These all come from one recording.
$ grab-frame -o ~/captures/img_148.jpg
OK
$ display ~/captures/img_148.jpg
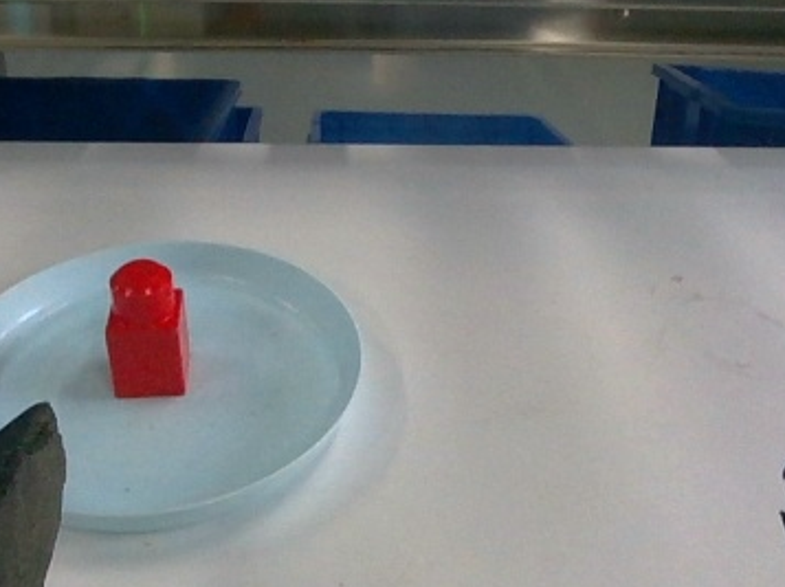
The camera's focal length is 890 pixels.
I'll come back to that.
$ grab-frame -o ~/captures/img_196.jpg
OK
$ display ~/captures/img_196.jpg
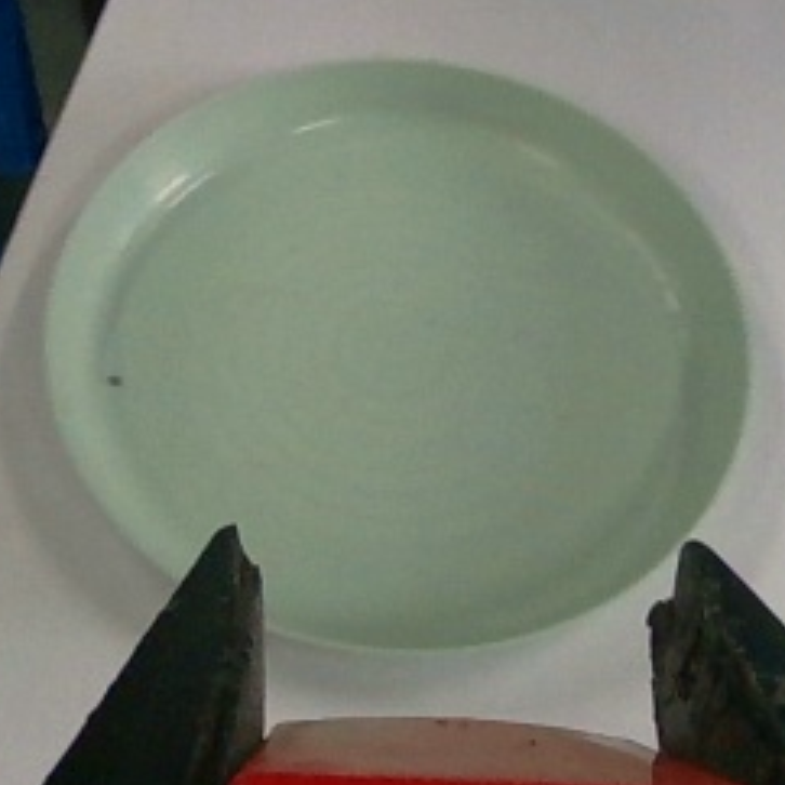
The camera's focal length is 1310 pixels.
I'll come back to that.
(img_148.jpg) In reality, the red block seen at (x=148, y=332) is 3.2 cm wide.
